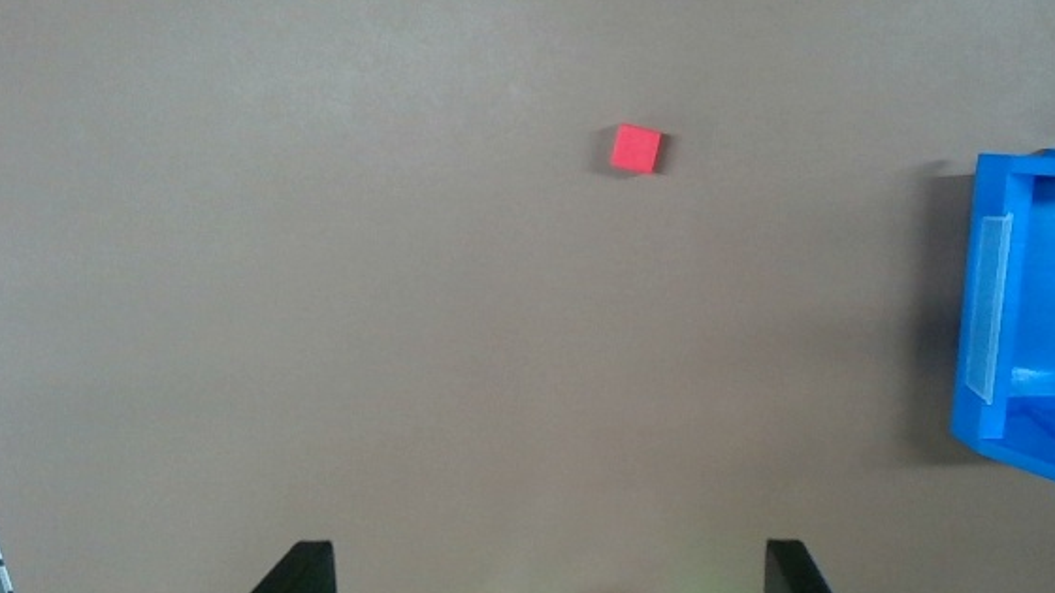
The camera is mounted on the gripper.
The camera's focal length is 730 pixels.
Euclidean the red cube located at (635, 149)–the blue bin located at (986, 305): 31.1 cm
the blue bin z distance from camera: 58.6 cm
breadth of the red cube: 3.9 cm
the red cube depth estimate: 60.8 cm
